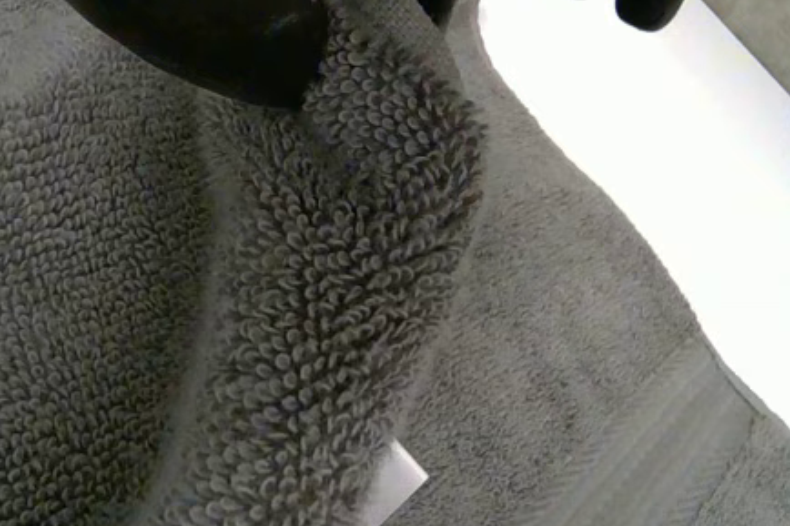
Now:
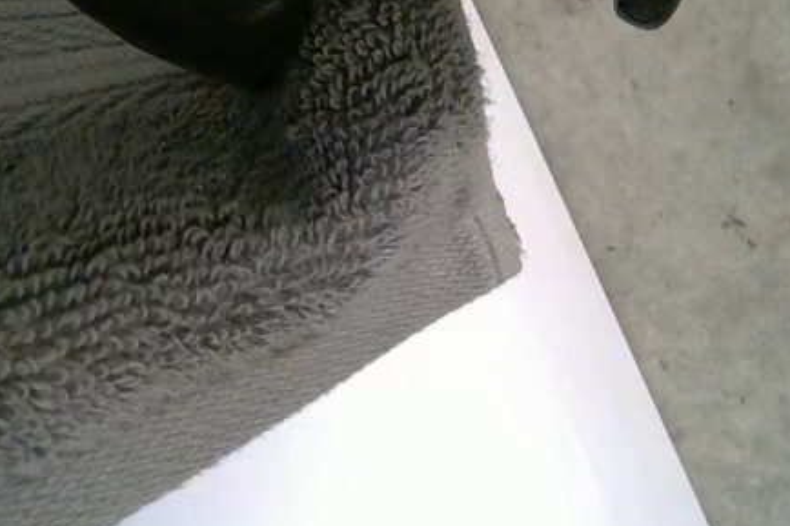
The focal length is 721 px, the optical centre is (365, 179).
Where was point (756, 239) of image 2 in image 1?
out of view
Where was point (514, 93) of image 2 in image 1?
out of view
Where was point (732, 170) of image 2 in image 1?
out of view
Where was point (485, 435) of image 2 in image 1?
out of view
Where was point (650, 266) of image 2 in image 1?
out of view
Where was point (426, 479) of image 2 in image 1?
out of view
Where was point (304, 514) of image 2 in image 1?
out of view
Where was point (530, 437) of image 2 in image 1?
out of view
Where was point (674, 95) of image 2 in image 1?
out of view
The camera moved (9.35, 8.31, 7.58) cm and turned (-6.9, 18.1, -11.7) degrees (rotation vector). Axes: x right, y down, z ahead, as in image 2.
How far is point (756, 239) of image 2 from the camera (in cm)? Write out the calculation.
Same point in image 1: out of view, so can't triangulate
Depth ≈ 50.5 cm
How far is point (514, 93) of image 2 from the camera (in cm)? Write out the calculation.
Same point in image 1: out of view, so can't triangulate
Depth ≈ 58.0 cm
